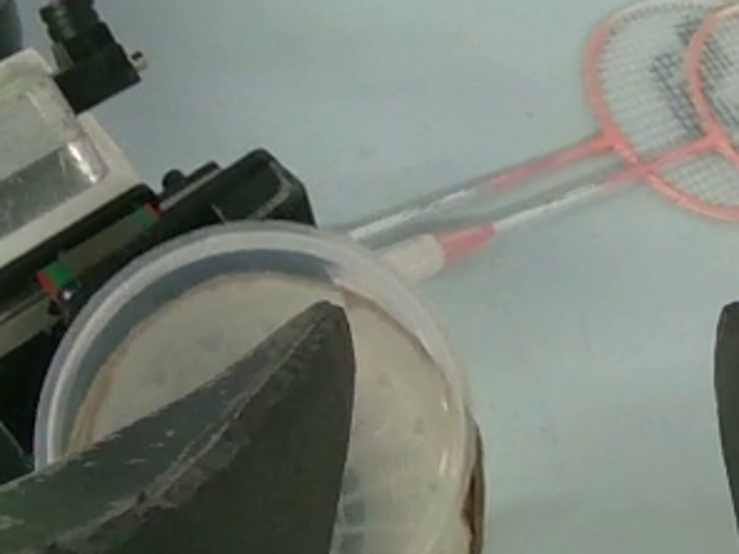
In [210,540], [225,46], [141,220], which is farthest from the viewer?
[225,46]

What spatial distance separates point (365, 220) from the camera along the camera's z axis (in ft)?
2.19

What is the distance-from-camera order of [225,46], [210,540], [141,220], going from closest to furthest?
[210,540], [141,220], [225,46]

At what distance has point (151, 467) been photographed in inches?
3.71

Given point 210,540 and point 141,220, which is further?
point 141,220

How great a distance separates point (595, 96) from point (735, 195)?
125 mm

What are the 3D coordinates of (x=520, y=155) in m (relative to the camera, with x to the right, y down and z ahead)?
(0.103, -0.083, 0.723)

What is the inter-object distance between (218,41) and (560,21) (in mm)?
259

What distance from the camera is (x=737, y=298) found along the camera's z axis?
71.4cm

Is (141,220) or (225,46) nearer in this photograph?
(141,220)

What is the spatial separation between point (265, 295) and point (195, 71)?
51.1 centimetres

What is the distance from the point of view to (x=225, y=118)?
2.226ft

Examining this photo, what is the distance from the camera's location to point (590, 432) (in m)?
0.64

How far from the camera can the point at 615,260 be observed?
0.70m

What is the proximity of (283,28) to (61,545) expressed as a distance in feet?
2.21

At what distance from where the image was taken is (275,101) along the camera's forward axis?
27.30 inches

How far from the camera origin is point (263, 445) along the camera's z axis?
4.17 inches

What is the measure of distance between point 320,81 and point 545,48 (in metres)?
0.18

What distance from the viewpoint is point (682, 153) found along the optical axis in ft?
2.48

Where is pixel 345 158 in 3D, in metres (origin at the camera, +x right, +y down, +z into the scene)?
(-0.013, -0.076, 0.688)

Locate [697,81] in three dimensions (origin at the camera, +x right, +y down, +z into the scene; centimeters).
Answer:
(25.1, -15.0, 79.1)

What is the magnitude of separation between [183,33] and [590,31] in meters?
0.30
